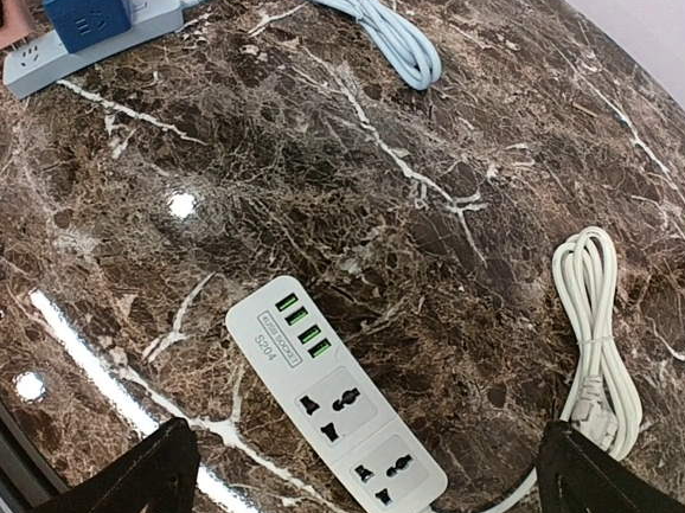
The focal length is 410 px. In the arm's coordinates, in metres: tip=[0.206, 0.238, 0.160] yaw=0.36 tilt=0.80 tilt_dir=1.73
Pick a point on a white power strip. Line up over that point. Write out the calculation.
White power strip: pixel (322, 389)
Going straight down, the gripper lands at: (325, 411)
Offset right in the image ≈ -0.002 m
Offset up in the image ≈ 0.012 m
Image right, in the arm's axes = (cos(yaw), sin(yaw)) = (cos(0.36), sin(0.36)) = (0.936, 0.352)
Image up, in the arm's axes = (-sin(yaw), cos(yaw)) = (-0.352, 0.936)
Move = offset right × image right + offset up × image up = -0.002 × (0.936, 0.352) + 0.012 × (-0.352, 0.936) = (-0.006, 0.011) m
Target = tip + move = (0.206, 0.238) + (-0.006, 0.011) = (0.200, 0.249) m
Distance to move = √((-0.006)² + 0.011²) = 0.013 m
Lined up already (within 0.02 m)? 0.013 < 0.02, so yes
